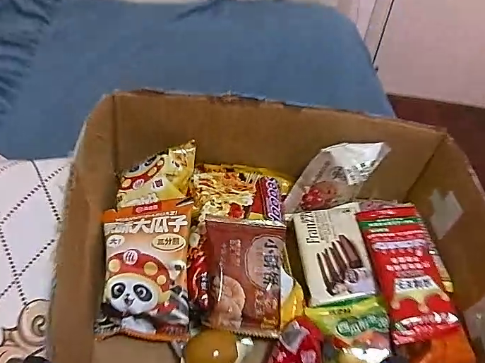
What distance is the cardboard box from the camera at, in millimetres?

416mm.

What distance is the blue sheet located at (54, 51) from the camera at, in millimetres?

1159mm.

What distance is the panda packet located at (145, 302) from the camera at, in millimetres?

317mm.

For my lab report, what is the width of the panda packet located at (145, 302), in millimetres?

62mm.

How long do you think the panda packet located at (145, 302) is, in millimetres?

111mm.

